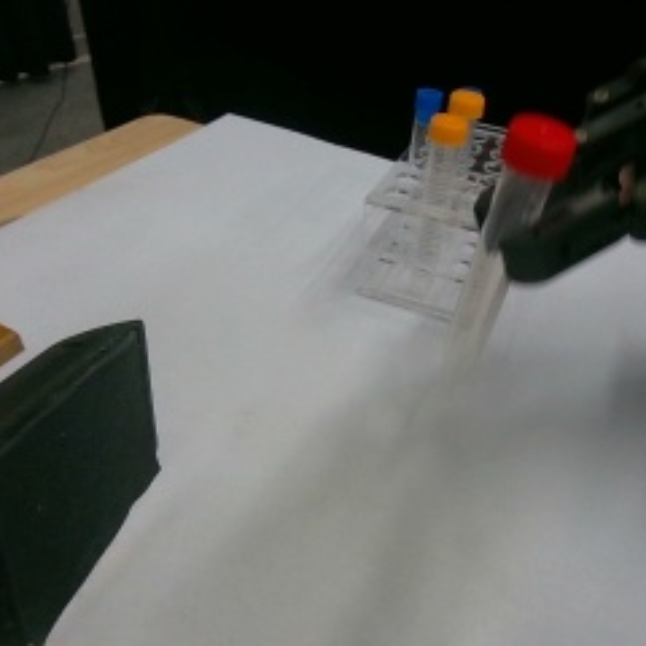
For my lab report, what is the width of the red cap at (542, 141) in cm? 2.0 cm.
